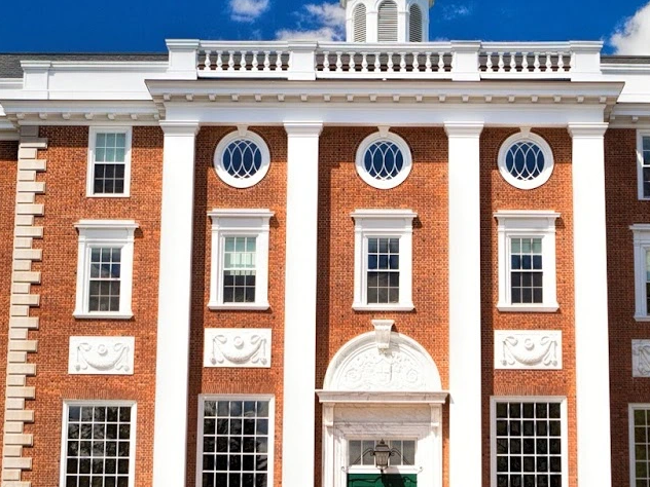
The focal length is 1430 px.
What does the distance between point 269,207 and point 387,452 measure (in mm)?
6458

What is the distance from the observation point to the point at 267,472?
109ft

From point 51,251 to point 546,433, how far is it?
12.6 meters

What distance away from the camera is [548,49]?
3506cm

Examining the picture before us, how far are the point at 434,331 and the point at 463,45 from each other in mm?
7035

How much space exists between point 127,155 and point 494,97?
910cm

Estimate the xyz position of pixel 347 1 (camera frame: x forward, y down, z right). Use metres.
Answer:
(42.70, -7.25, 0.66)

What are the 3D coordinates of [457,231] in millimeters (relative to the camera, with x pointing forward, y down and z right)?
(33810, -282, 3131)

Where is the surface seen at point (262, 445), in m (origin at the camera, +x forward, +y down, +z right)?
(33.35, 4.67, -1.43)

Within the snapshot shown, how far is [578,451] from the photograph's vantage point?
3262cm

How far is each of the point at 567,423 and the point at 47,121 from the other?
1453cm

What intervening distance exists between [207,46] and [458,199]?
7291 mm

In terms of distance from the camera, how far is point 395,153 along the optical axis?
3454 centimetres

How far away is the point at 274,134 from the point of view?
114ft

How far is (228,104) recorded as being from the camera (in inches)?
1359

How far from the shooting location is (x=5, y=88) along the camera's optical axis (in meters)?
37.4

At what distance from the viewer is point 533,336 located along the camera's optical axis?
3346 centimetres

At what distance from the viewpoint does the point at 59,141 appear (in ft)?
116
